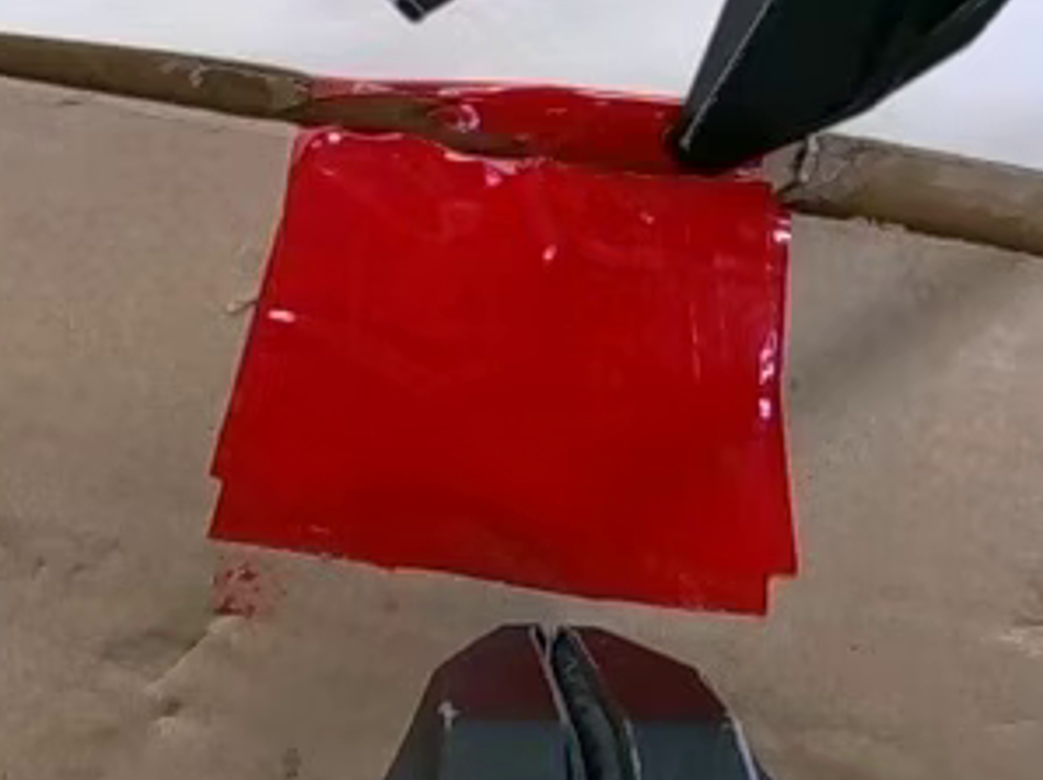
<question>Would a 6 cm slot accommodate the red tape @ (512,362) widthwise?
(A) No (B) Yes</question>
<answer>B</answer>
<question>Say the depth of the red tape @ (512,362).
(A) 12 cm (B) 7 cm</question>
<answer>A</answer>
